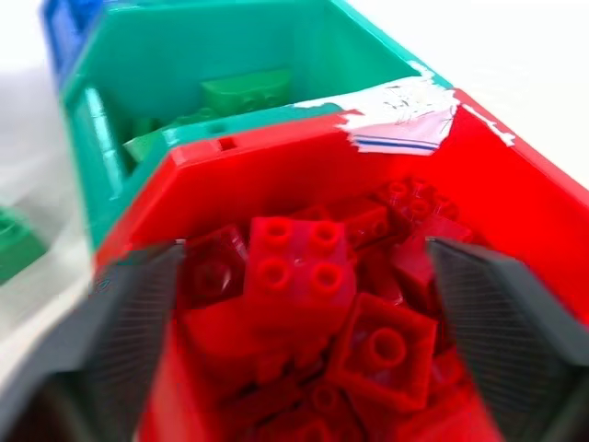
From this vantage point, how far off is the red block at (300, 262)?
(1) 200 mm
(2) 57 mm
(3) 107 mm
3
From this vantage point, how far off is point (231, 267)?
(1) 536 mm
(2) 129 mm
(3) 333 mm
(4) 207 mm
2
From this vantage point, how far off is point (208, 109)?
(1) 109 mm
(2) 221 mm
2
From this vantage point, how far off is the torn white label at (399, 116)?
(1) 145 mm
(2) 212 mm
1
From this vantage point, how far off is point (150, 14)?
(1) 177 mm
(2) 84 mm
1
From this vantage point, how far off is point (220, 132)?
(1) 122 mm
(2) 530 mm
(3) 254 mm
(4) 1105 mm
1
